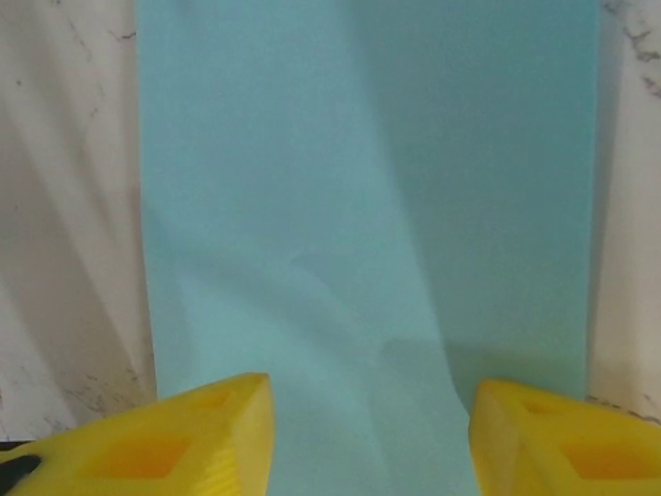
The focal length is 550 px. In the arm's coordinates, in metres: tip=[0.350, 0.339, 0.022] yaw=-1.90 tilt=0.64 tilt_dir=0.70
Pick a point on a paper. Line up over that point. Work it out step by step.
Paper: pixel (367, 29)
Going straight down, the gripper lands at: (402, 385)
Offset right in the image ~ -0.006 m
Offset up in the image ~ 0.064 m
Image right, in the arm's axes = (cos(yaw), sin(yaw)) = (cos(-1.90), sin(-1.90)) = (-0.323, -0.946)
Image up, in the arm's axes = (-sin(yaw), cos(yaw)) = (0.946, -0.323)
Move = offset right * image right + offset up * image up = -0.006 * (-0.323, -0.946) + 0.064 * (0.946, -0.323) = (0.062, -0.015) m
Goal = tip + move = (0.350, 0.339) + (0.062, -0.015) = (0.412, 0.324) m
Length of the move = sqrt(0.062**2 + (-0.015)**2) = 0.064 m
Lined up before moving (within 0.02 m)? 0.064 >= 0.02, so no
